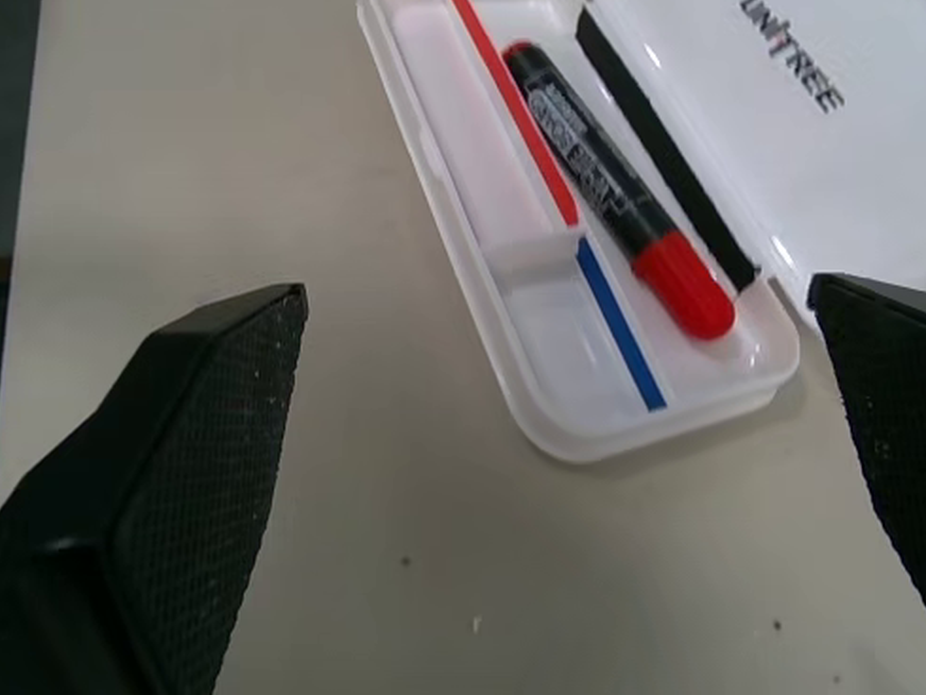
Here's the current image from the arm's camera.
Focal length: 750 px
Test: the red marker at 666,261 width greater than 4 cm?
no

